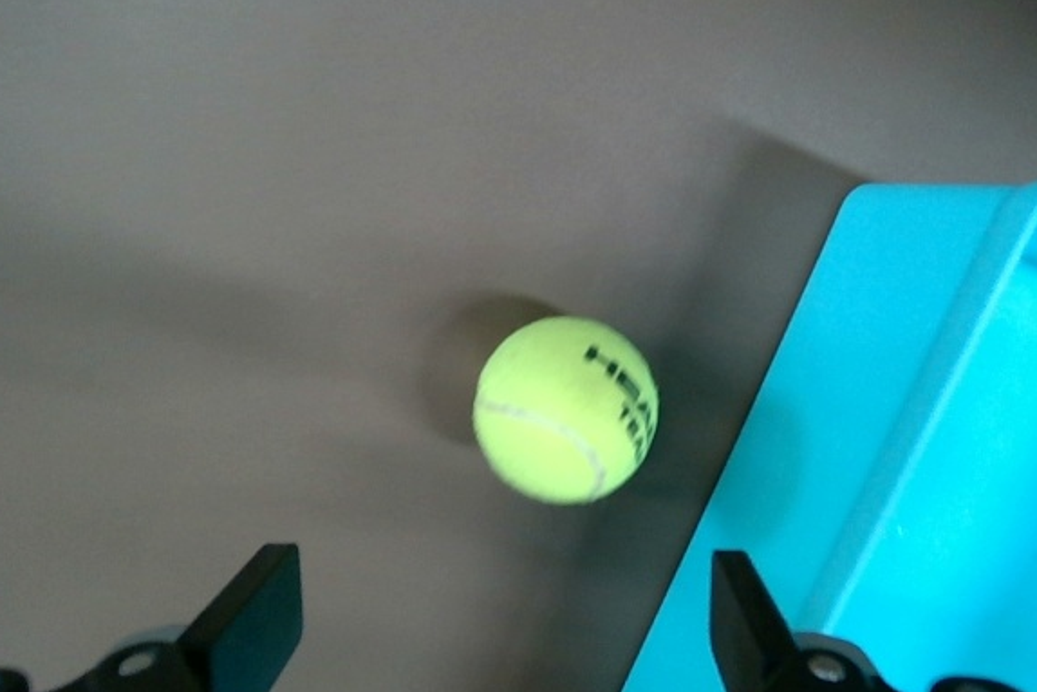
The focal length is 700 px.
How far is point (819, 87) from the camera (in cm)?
29.0
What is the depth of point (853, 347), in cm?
26.5
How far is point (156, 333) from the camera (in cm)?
25.8
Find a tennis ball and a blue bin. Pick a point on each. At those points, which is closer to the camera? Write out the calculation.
Tennis ball: at (566, 409), depth ~ 22.8 cm
Blue bin: at (949, 472), depth ~ 36.2 cm
Compare the depths: 22.8 < 36.2
Closer to the camera: tennis ball
